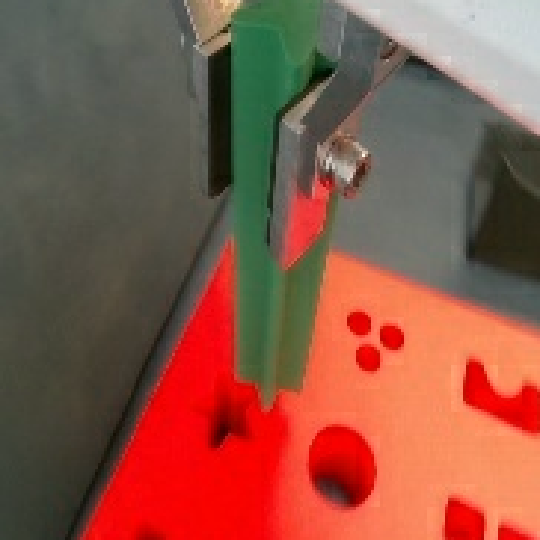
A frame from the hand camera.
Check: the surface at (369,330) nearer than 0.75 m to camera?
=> Yes.
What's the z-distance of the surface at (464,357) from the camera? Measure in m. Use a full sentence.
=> The z-distance from the camera to the surface at (464,357) is 0.287 m.
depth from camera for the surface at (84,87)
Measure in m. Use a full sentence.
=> The range from the camera to the surface at (84,87) is 0.327 m.
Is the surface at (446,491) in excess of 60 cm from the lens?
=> No.
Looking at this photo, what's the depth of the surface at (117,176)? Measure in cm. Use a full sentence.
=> The surface at (117,176) lies at roughly 33.4 cm from the camera.
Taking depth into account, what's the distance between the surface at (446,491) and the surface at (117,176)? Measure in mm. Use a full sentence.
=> The vector from the surface at (446,491) to the surface at (117,176) has a length of 260 mm.
